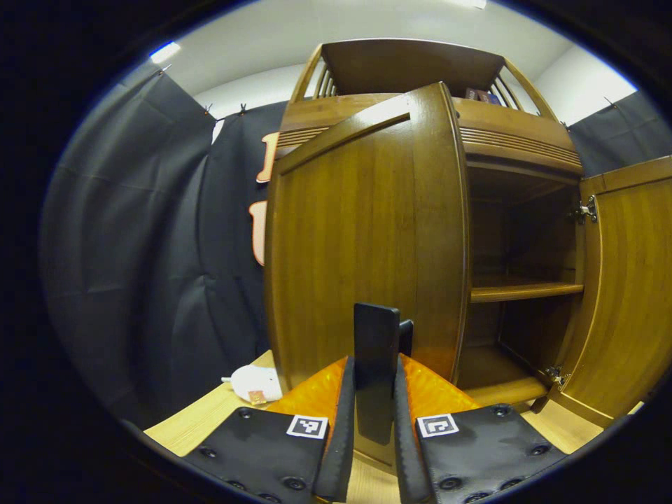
deeper of point 258,188 and point 332,134 = point 258,188
point 332,134 distance from point 190,182 (metres) = 0.92
Euclidean point 411,385–point 248,209 (metres) = 0.86
